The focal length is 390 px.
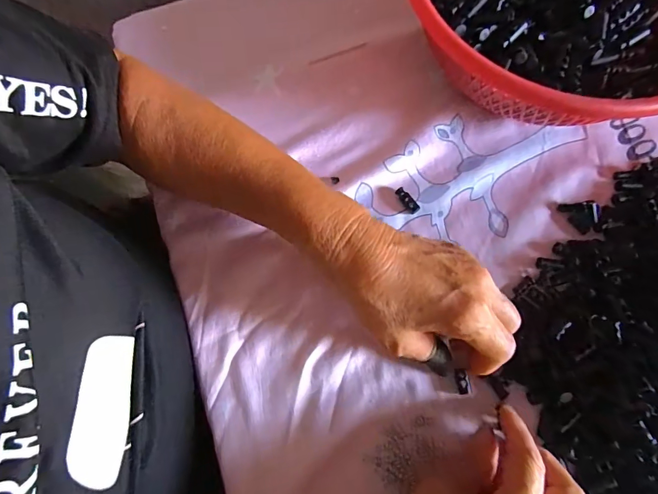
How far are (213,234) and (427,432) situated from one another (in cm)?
22.4

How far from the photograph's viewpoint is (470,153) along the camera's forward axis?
34.6 cm

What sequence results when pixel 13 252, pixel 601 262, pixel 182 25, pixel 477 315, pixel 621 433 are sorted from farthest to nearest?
pixel 182 25 → pixel 601 262 → pixel 621 433 → pixel 477 315 → pixel 13 252

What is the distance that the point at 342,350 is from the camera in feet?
0.979

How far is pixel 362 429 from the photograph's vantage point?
28.4 centimetres

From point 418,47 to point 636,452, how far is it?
1.194 feet

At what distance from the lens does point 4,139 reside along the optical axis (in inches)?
8.37

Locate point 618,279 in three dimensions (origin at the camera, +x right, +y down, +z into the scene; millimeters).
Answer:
(215, 24, 292)

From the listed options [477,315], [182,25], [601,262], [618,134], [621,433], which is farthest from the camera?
[182,25]

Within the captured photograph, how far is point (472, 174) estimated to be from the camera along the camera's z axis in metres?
0.338

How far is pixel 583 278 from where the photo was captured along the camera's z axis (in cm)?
30.1

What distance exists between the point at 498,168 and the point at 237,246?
0.761 ft

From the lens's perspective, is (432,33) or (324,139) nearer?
(432,33)

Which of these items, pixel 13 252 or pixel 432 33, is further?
pixel 432 33

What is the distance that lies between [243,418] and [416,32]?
14.76 inches

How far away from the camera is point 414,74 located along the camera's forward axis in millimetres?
371

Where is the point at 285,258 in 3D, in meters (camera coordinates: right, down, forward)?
(-0.035, 0.009, 0.318)

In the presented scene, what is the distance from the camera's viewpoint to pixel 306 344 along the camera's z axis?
11.87 inches

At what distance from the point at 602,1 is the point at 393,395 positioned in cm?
33.2

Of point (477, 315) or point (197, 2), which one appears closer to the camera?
point (477, 315)

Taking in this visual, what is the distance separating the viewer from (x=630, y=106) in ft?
0.823

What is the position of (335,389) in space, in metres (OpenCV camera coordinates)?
(0.005, 0.106, 0.291)

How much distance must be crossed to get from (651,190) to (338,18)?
1.034ft
